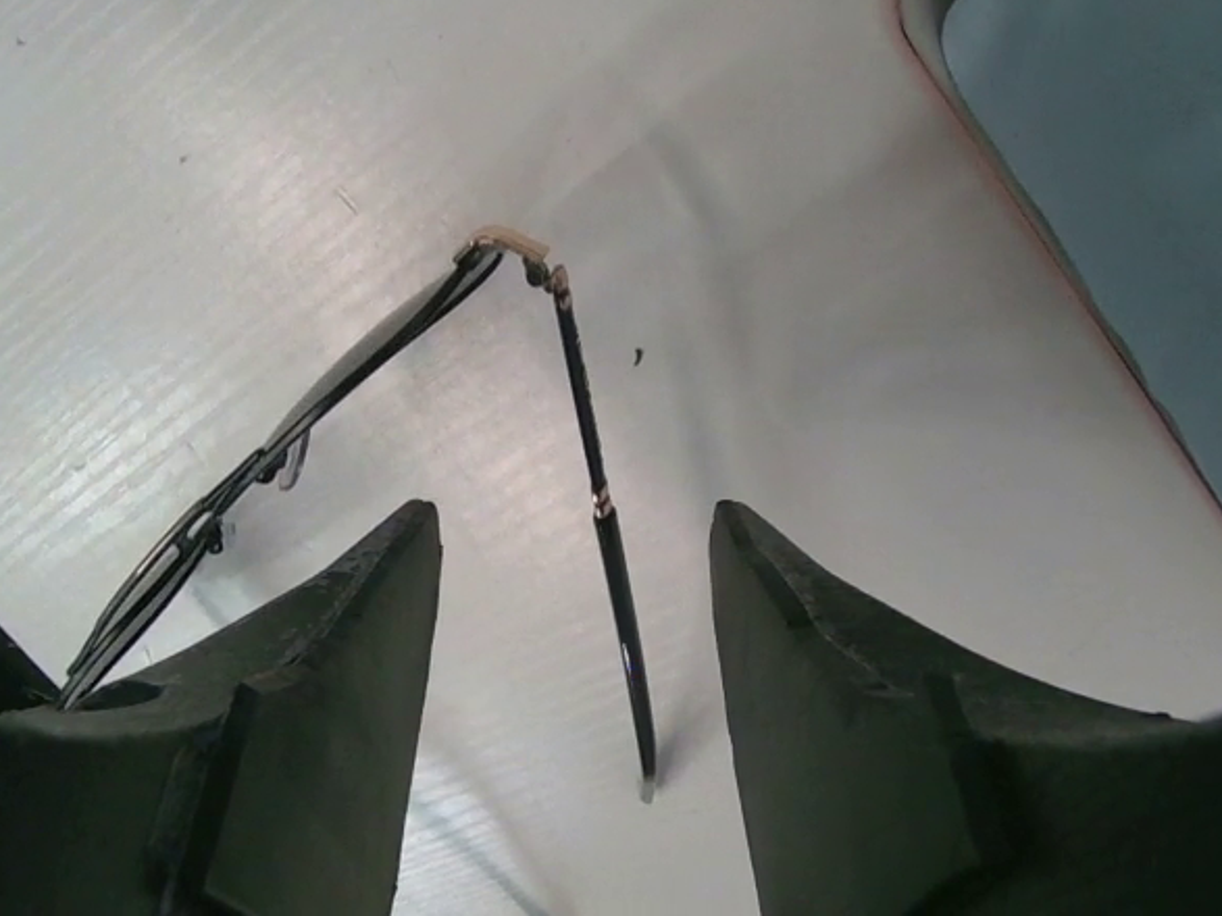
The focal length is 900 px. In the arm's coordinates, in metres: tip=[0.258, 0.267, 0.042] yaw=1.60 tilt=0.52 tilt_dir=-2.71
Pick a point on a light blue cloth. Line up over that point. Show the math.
Light blue cloth: at (1204, 61)
Where the gripper would land: (610, 437)
Gap right in the image: about 0.089 m
Gap up in the image: about 0.071 m
Image right, in the arm's axes = (cos(yaw), sin(yaw)) = (cos(1.60), sin(1.60)) = (-0.029, 1.000)
Image up, in the arm's axes = (-sin(yaw), cos(yaw)) = (-1.000, -0.029)
Move = gap right * image right + gap up * image up = 0.089 * (-0.029, 1.000) + 0.071 * (-1.000, -0.029) = (-0.074, 0.087) m
Goal = tip + move = (0.258, 0.267) + (-0.074, 0.087) = (0.184, 0.354) m
Length of the move = sqrt((-0.074)^2 + 0.087^2) = 0.114 m
Lined up to begin with (within 0.02 m)? 0.114 >= 0.02, so no
